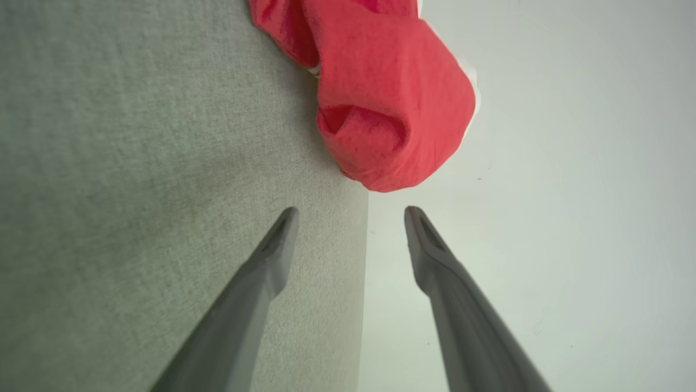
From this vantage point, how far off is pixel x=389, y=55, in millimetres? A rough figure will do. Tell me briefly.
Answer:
It's 105 mm away.
